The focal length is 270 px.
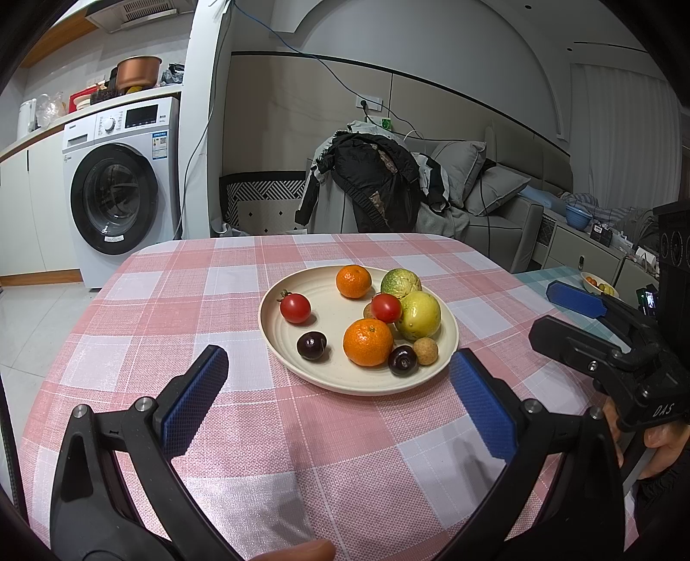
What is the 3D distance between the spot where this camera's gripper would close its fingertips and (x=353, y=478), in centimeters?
9.9

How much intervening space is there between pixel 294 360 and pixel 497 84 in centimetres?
263.5

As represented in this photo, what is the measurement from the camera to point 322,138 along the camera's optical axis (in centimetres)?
149.0

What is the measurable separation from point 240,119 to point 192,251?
4.161 feet

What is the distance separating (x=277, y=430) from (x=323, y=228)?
3.555ft

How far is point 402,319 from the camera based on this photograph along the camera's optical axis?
9.36 inches

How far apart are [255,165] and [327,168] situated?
2.341 ft

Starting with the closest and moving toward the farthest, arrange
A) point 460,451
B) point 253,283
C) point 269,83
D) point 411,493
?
point 411,493 → point 460,451 → point 253,283 → point 269,83

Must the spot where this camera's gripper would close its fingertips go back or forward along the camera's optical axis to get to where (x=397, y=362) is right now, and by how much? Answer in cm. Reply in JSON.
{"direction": "forward", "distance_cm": 7.6}

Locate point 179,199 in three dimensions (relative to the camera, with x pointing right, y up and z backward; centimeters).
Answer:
(-65.9, 29.9, -94.1)

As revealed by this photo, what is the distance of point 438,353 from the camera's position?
230 mm

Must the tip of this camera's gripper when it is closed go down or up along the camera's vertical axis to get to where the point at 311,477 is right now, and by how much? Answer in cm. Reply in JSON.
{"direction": "down", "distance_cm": 9.6}

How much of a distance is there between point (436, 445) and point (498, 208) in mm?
1689

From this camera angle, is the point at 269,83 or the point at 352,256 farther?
the point at 269,83

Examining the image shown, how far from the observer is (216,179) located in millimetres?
1208

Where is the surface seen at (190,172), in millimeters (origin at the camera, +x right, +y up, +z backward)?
(-596, 397, -907)

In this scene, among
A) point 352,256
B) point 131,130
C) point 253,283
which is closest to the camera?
point 253,283

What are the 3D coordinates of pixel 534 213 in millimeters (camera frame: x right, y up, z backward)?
(1232, 358, -1297)

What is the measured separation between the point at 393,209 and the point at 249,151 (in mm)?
1000

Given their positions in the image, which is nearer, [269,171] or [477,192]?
[477,192]

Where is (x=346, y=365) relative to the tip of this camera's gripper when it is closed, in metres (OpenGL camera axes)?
(0.008, -0.048, -0.091)

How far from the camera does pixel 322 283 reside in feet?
1.08

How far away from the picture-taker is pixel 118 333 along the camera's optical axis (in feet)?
0.69

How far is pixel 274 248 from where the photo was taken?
0.45 meters

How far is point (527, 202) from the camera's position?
1.28 metres

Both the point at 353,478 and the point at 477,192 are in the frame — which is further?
the point at 477,192

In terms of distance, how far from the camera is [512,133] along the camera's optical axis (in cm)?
175.2
